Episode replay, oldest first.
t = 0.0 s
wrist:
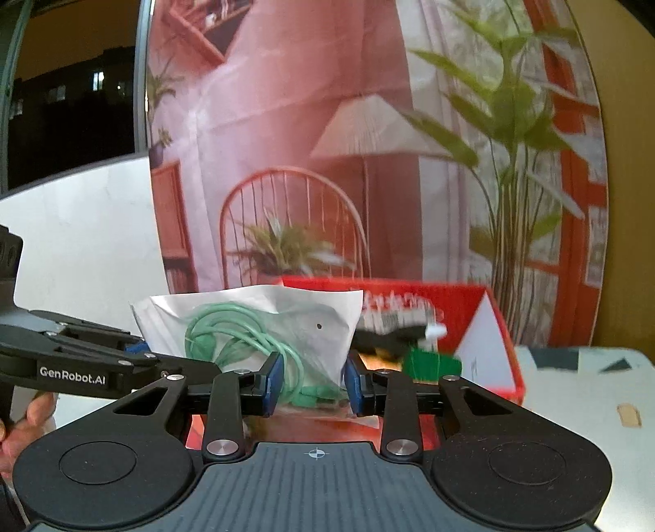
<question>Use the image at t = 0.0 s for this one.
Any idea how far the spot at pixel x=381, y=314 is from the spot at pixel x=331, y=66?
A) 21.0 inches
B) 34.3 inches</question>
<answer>A)</answer>
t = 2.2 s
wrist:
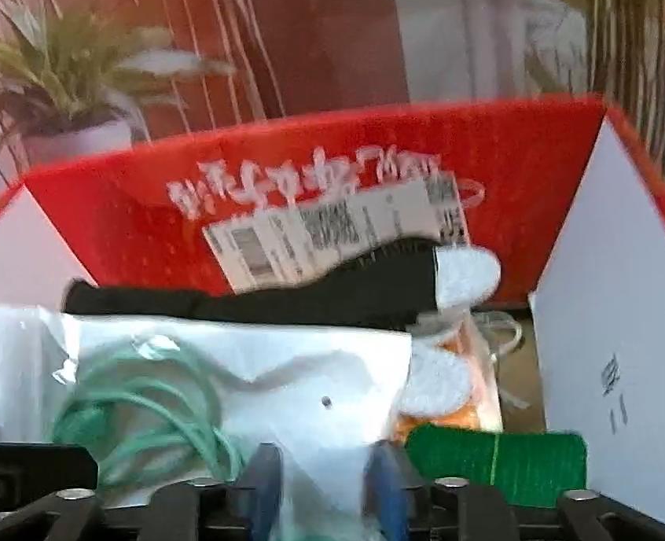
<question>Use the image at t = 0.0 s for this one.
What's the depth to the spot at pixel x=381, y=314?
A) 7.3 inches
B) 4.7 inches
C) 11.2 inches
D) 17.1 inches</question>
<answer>D)</answer>
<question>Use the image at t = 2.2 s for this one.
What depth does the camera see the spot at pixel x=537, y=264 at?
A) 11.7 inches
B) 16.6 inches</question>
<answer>A)</answer>
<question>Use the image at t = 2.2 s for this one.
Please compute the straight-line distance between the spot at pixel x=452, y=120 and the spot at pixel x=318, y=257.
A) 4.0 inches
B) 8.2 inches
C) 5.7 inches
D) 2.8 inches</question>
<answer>A)</answer>
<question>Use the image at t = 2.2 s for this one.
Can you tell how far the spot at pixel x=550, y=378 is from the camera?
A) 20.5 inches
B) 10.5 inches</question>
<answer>B)</answer>
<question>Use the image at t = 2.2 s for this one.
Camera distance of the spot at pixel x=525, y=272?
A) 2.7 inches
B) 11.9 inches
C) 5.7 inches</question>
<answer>B)</answer>
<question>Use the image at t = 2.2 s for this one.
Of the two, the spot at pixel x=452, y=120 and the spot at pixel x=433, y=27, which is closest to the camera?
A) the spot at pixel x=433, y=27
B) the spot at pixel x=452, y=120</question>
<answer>B)</answer>
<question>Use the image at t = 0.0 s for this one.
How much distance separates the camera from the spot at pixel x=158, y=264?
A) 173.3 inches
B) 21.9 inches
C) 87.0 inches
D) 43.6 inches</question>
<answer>D)</answer>
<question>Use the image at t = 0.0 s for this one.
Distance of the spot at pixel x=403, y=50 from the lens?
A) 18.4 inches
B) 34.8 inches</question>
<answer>A)</answer>
